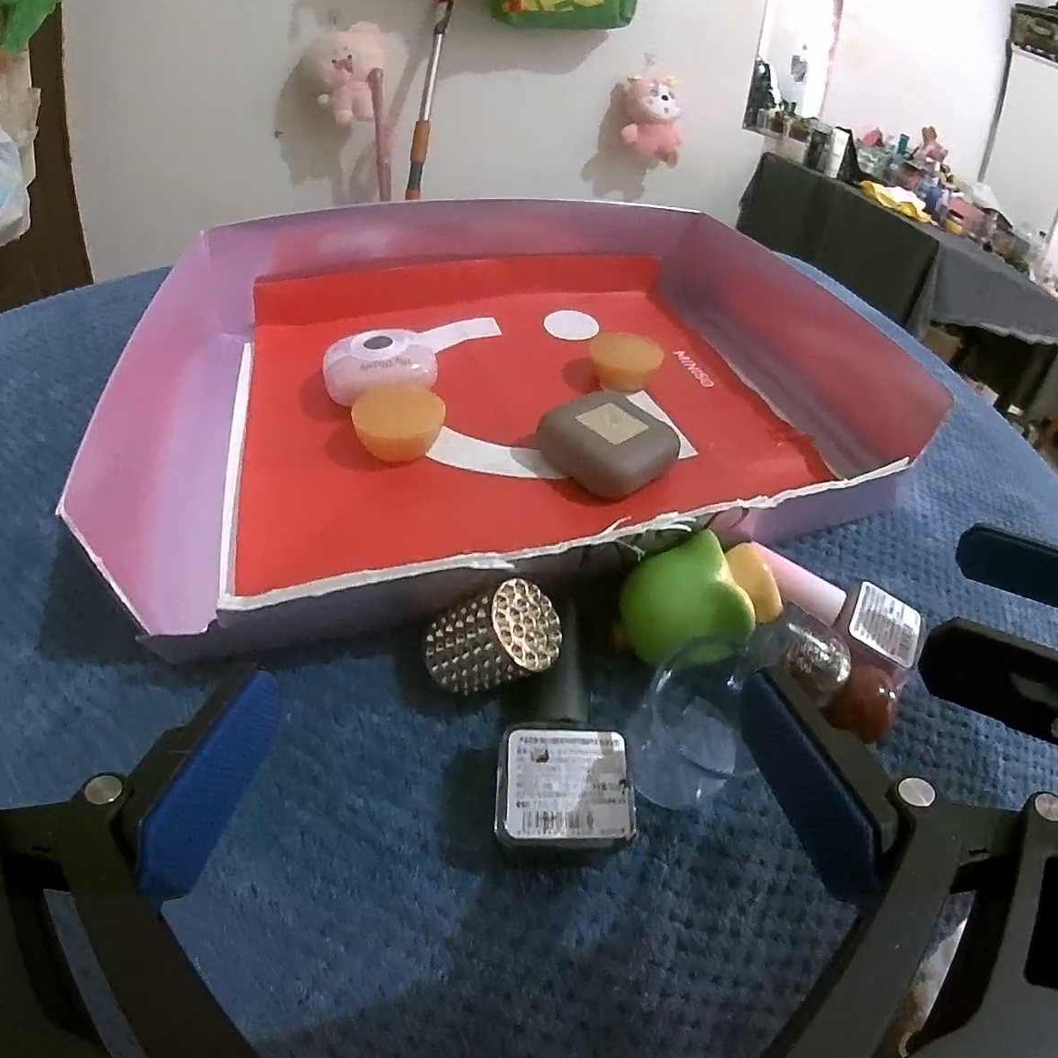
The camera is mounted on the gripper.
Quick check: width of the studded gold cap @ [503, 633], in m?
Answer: About 0.023 meters
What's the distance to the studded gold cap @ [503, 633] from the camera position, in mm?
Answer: About 134 millimeters
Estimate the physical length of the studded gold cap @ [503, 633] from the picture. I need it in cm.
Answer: About 3.7 centimeters
